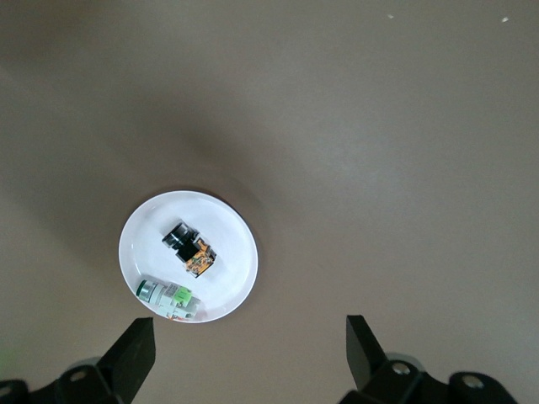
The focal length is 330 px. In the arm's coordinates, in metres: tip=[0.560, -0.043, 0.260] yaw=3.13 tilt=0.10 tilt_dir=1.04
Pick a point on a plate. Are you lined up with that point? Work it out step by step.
Plate: pixel (228, 219)
Where the gripper would land: (271, 207)
Offset right in the image ~ -0.056 m
Offset up in the image ~ -0.014 m
Image right, in the arm's axes = (cos(yaw), sin(yaw)) = (cos(3.13), sin(3.13)) = (-1.000, 0.012)
Image up, in the arm's axes = (-sin(yaw), cos(yaw)) = (-0.012, -1.000)
Move = offset right * image right + offset up * image up = -0.056 * (-1.000, 0.012) + (-0.014) * (-0.012, -1.000) = (0.056, 0.013) m
Target = tip + move = (0.560, -0.043) + (0.056, 0.013) = (0.616, -0.030) m
Distance to move = sqrt(0.056**2 + 0.013**2) = 0.057 m
Lined up (within 0.02 m)? 0.057 >= 0.02, so no
